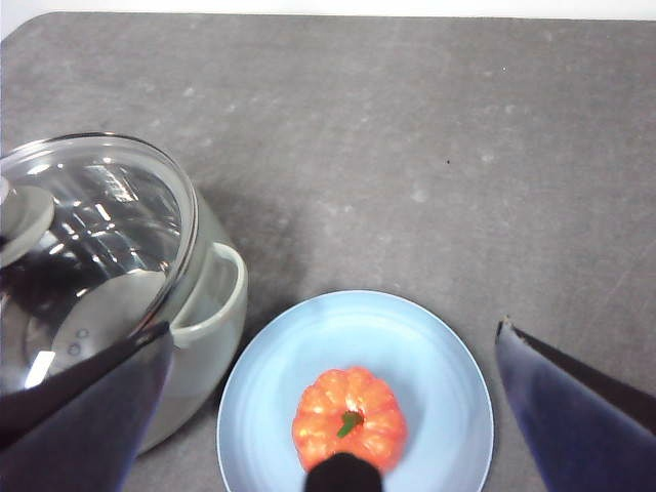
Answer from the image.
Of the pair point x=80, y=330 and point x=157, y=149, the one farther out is point x=80, y=330.
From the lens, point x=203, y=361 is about 32.6 centimetres away.
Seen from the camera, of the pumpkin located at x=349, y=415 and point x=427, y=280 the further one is point x=427, y=280.
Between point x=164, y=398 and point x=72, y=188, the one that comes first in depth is point x=164, y=398.
